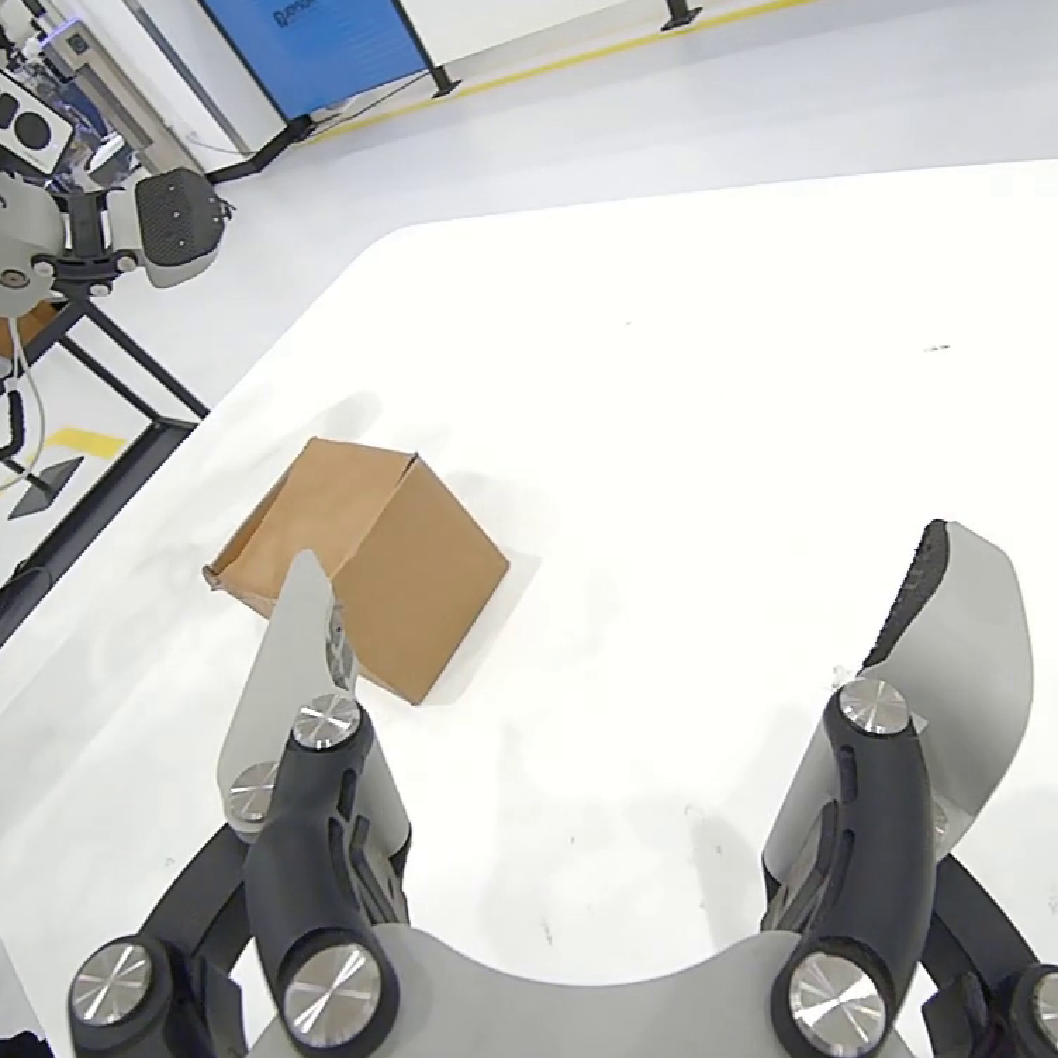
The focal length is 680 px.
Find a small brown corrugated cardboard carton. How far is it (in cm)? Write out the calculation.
Position in the image: (411, 570)
Endpoints: (270, 492), (472, 623)
Size in the image = √((472 − 270)² + (623 − 492)²) = 241 px
Physical size ≈ 10.6 cm
Distance = focal length × physical size ÷ size in the image = 680 × 10.6 ÷ 241 = 29.9 cm
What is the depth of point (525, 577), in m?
0.318
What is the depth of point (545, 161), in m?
2.189
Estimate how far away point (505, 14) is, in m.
2.726
